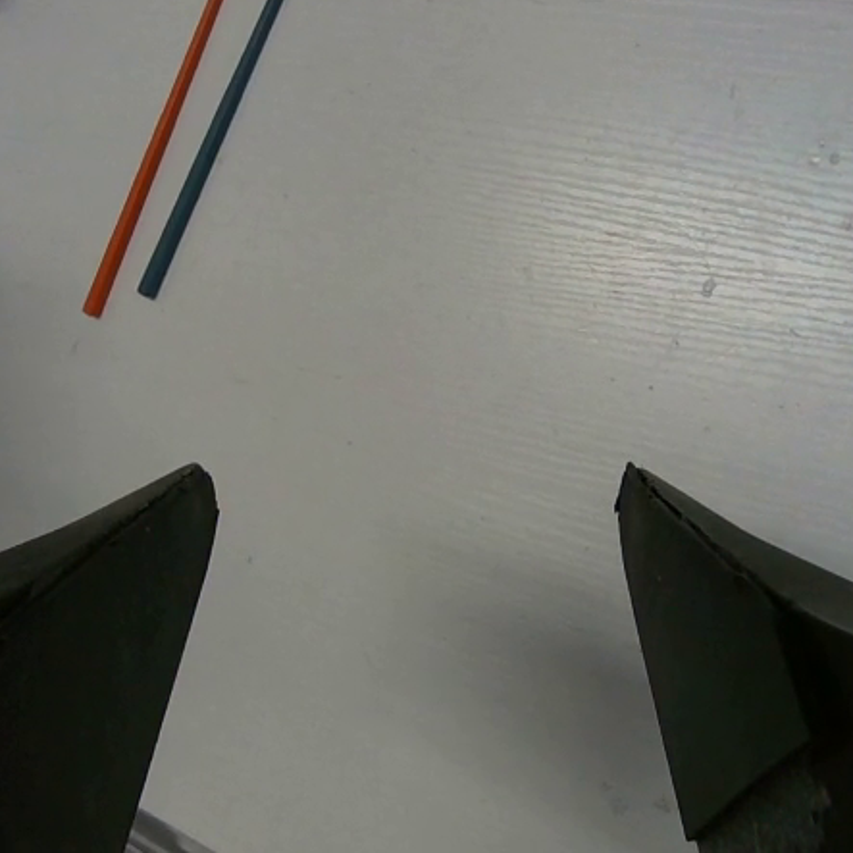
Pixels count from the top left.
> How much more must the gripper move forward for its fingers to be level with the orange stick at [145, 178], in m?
0.223 meters
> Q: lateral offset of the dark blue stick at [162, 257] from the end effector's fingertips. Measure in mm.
left by 127 millimeters
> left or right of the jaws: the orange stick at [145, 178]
left
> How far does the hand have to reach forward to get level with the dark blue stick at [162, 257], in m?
0.190 meters
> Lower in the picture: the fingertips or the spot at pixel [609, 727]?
the spot at pixel [609, 727]
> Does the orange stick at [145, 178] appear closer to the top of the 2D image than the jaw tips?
yes
